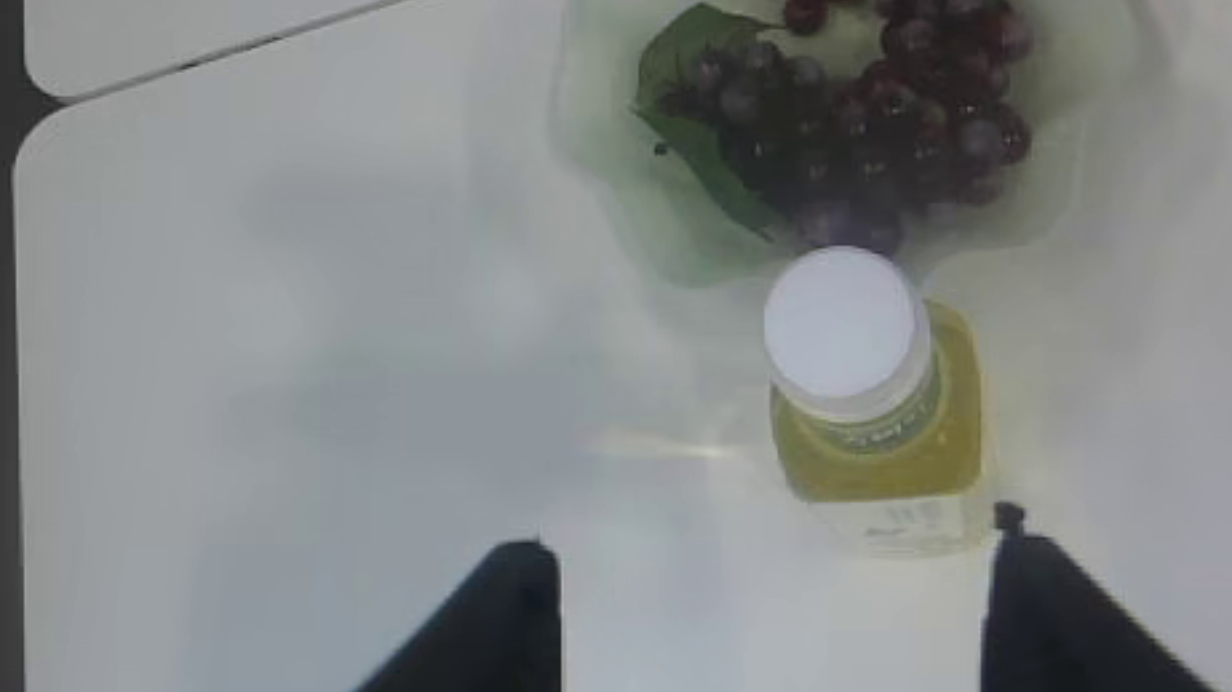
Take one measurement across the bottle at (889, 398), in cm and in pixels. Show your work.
Physical size ≈ 5.9 cm
Opposite edges: (770, 407), (978, 393)
Size in pixels = sqrt((978 - 770)^2 + (407 - 393)^2) = 208 px
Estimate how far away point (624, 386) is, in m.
0.538
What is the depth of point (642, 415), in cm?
53.2
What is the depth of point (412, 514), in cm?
53.8
